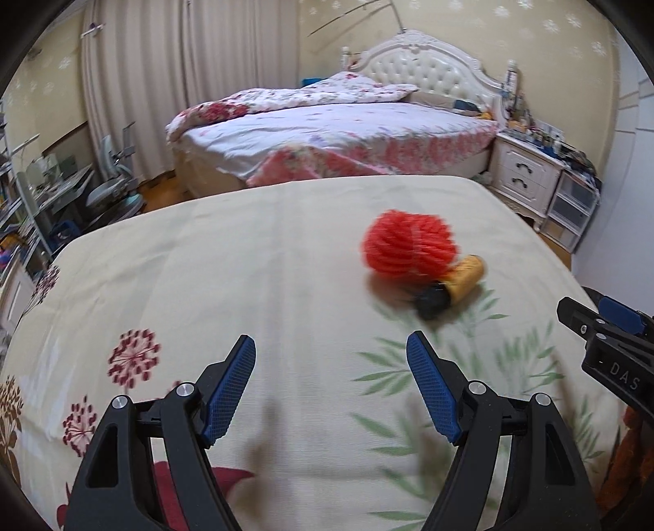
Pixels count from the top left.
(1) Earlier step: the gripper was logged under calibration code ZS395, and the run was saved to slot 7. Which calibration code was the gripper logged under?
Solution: The gripper was logged under calibration code ZS395.
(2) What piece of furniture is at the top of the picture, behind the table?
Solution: It is a bed with a white tufted headboard.
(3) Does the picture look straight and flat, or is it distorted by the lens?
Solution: It is distorted by a wide-angle lens, with curved lines and dark rounded corners.
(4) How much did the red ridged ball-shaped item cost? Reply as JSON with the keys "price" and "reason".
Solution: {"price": null, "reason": "The photo does not show what it cost, so I can't tell."}
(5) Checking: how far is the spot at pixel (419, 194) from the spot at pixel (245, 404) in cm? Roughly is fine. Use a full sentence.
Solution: Going straight from the spot at pixel (419, 194) to the spot at pixel (245, 404) covers 30 cm.
